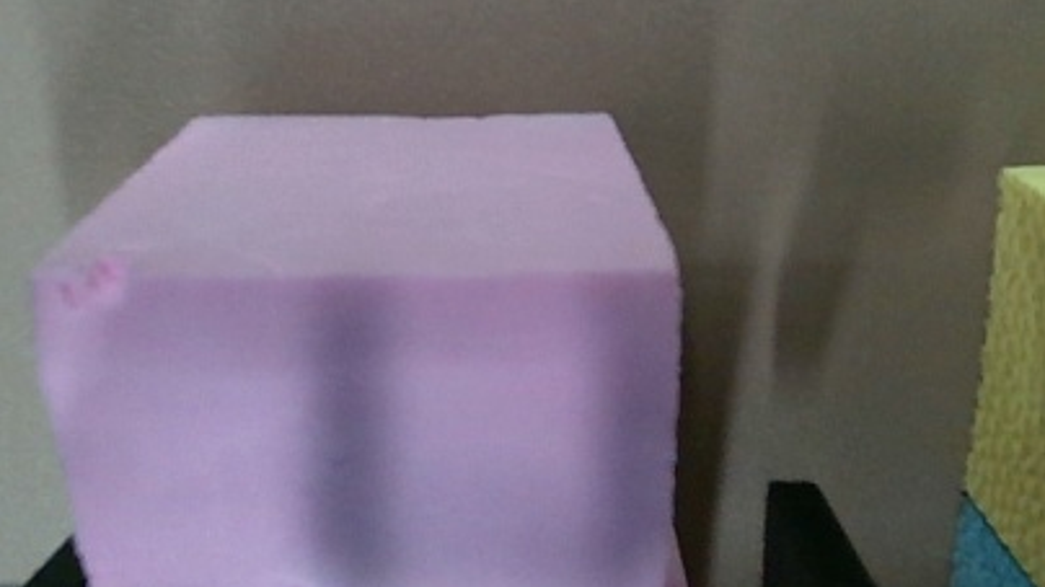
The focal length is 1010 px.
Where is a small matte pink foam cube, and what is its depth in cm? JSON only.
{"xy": [373, 430], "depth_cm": 9.7}
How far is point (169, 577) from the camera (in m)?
0.102
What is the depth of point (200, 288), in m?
0.092
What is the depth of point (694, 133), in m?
0.152
